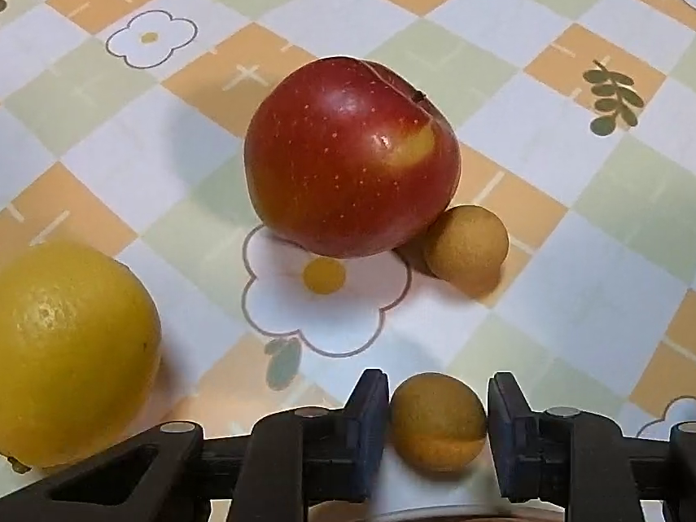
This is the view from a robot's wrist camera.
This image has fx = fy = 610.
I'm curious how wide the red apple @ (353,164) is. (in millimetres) From the image, the width of the red apple @ (353,164) is estimated at 58 mm.
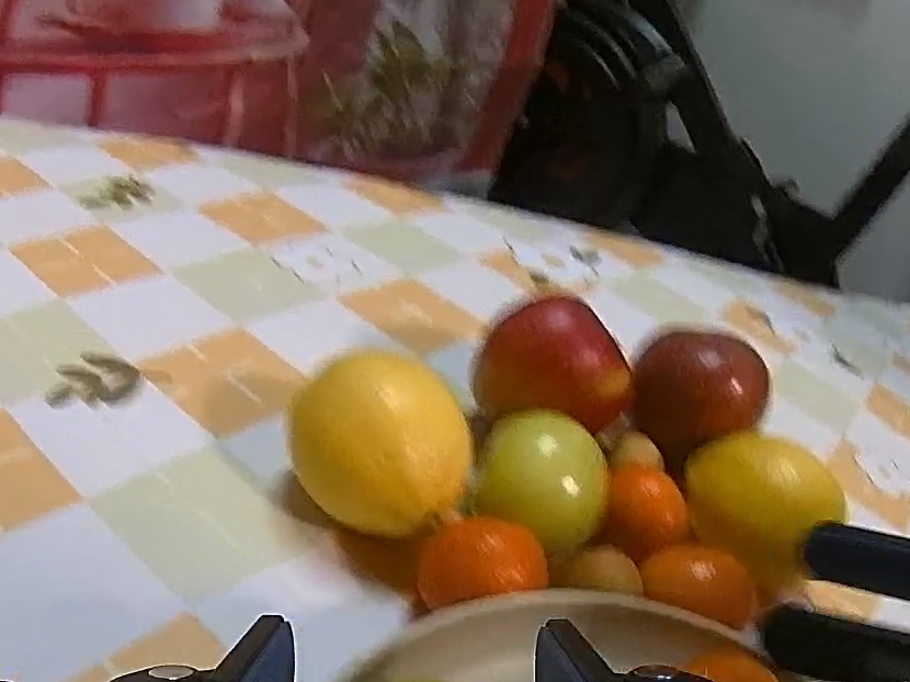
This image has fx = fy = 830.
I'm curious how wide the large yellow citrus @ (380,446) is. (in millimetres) From the image, the width of the large yellow citrus @ (380,446) is estimated at 53 mm.
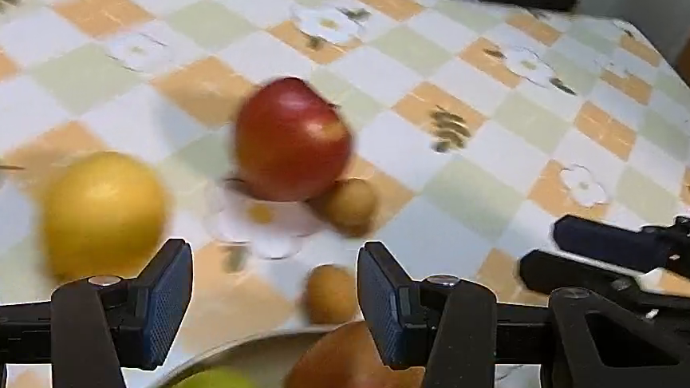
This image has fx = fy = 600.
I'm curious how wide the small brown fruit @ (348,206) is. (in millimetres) From the image, the width of the small brown fruit @ (348,206) is estimated at 29 mm.
